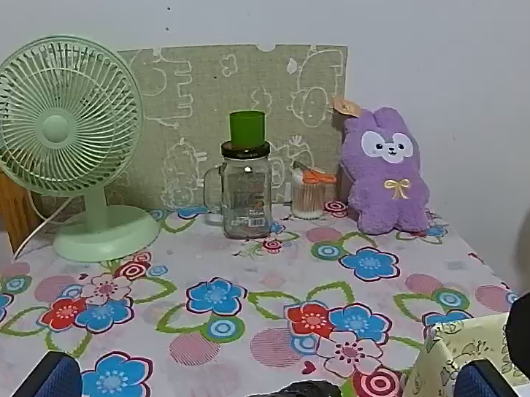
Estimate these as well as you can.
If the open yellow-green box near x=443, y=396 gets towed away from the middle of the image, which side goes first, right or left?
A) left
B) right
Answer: B
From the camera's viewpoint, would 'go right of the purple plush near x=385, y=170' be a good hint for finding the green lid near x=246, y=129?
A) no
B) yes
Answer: A
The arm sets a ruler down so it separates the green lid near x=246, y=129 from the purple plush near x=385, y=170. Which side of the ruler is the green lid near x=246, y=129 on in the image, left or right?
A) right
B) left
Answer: B
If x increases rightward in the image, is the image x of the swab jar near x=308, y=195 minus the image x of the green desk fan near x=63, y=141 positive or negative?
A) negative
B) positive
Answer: B
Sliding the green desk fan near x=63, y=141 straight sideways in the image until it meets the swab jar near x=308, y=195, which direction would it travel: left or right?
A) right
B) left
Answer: A
